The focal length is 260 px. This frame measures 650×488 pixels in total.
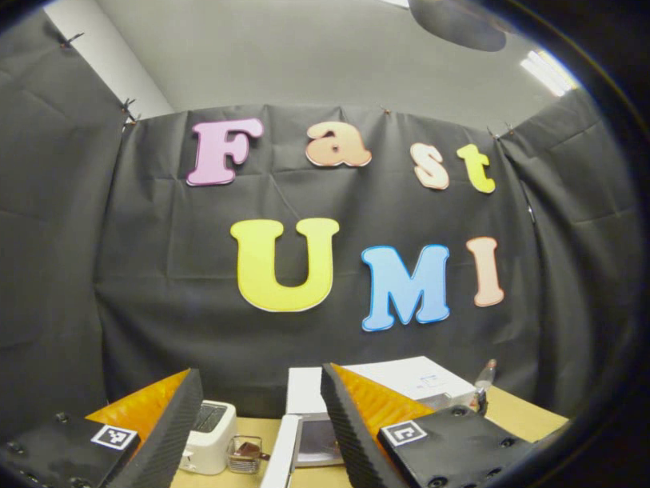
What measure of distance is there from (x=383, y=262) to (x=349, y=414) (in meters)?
0.798

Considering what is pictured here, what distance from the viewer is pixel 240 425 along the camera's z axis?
1.991 feet

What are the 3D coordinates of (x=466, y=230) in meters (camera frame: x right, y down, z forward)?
(0.618, -0.073, 0.981)

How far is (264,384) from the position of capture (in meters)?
0.671

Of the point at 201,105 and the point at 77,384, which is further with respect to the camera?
the point at 201,105

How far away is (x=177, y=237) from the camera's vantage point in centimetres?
73.8

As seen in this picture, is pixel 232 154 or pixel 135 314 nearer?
pixel 135 314

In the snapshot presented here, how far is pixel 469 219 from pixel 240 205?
37.35 inches

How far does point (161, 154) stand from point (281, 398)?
1.116 metres

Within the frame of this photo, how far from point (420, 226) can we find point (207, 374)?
3.082ft

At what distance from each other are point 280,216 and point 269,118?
1.727 ft

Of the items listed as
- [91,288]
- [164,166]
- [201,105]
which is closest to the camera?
[91,288]

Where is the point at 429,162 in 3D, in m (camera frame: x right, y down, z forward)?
(0.486, -0.400, 1.026)

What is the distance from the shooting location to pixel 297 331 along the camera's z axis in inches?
29.27

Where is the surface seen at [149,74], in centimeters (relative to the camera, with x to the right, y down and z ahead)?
(-138.4, -179.1, 138.9)

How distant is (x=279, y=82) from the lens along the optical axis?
1879 mm

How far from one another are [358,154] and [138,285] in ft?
3.211

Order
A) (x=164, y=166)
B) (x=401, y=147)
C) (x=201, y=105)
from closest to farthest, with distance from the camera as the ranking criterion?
(x=164, y=166)
(x=401, y=147)
(x=201, y=105)

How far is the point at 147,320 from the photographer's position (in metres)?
0.631

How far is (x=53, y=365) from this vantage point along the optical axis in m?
0.322

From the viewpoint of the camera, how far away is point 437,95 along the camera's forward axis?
1.919 meters

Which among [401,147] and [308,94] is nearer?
[401,147]

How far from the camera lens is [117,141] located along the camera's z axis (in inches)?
28.26
